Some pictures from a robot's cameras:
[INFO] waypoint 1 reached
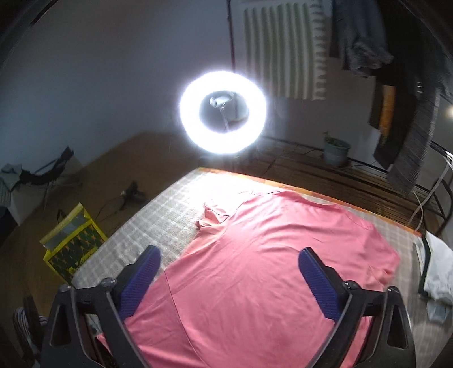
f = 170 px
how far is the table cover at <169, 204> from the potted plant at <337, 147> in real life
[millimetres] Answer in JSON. {"result_mm": 784}
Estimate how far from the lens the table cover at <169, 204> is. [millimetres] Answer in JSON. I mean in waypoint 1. {"result_mm": 535}
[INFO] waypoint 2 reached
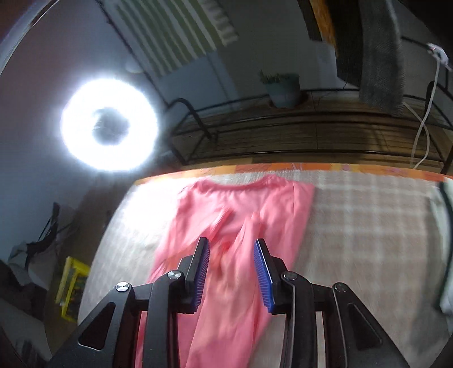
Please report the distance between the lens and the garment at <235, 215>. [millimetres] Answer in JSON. {"result_mm": 300}
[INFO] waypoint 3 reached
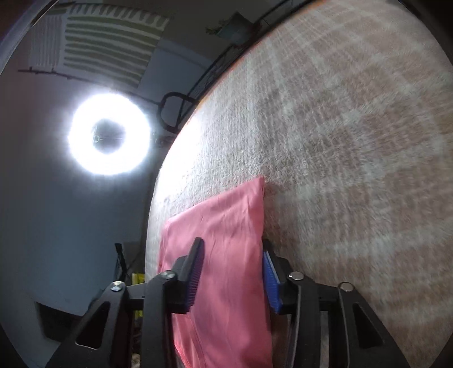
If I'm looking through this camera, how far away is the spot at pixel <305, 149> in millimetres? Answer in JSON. {"result_mm": 109}
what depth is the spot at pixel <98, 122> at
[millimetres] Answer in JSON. {"result_mm": 381}
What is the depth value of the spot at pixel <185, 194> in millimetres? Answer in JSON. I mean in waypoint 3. {"result_mm": 268}
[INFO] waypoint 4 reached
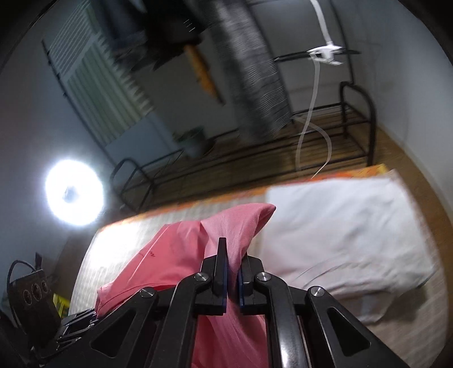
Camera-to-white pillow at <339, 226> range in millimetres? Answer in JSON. {"result_mm": 192}
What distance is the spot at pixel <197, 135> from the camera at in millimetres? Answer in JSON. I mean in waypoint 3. {"result_mm": 291}
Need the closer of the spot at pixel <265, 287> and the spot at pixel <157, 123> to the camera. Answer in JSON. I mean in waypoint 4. {"result": "spot at pixel <265, 287>"}
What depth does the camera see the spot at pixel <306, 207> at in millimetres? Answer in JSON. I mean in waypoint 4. {"result_mm": 227}
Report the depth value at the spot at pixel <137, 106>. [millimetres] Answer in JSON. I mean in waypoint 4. {"result_mm": 659}
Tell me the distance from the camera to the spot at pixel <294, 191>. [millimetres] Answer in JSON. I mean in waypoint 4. {"result_mm": 250}
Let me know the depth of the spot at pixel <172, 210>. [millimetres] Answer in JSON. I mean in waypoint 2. {"result_mm": 395}
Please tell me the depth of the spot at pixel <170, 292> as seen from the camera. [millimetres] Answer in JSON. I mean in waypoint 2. {"result_mm": 63}
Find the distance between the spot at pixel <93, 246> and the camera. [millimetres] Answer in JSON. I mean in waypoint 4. {"result_mm": 566}
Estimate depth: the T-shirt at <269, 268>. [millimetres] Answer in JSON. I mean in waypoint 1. {"result_mm": 320}
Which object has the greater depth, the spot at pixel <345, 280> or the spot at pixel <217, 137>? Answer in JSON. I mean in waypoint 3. {"result": "spot at pixel <217, 137>"}
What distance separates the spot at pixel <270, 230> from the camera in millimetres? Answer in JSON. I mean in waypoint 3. {"result_mm": 118}
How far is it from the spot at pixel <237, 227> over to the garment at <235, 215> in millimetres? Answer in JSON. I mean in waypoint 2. {"result_mm": 27}
